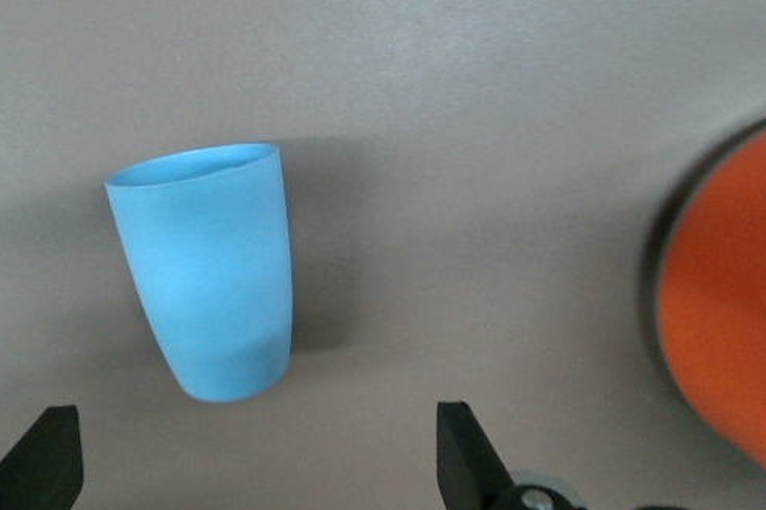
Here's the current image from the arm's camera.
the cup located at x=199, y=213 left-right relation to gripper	Left.
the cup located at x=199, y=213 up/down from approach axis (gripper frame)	Up 44 mm.
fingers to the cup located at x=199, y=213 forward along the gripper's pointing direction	82 mm.
